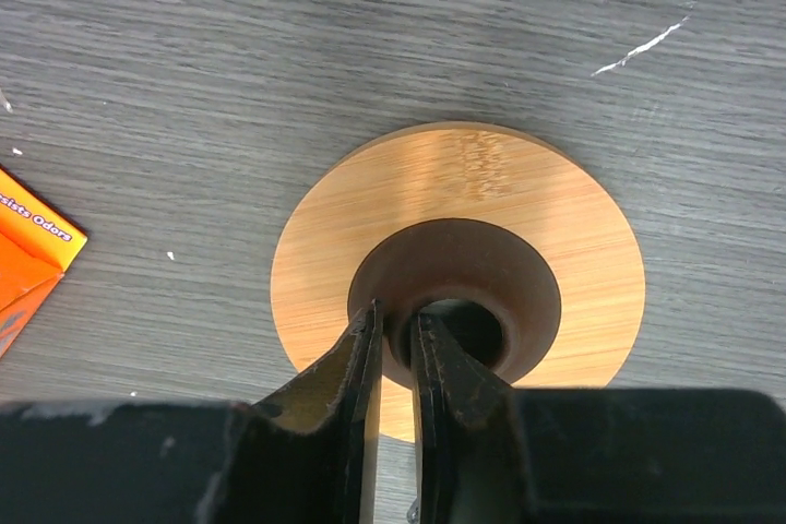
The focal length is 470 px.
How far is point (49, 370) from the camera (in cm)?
19.3
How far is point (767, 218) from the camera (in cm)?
14.4
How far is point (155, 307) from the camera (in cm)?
17.5
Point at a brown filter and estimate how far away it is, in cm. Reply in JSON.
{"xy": [454, 224], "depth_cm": 14.1}
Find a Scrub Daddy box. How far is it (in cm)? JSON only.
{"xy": [14, 245], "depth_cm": 15.7}
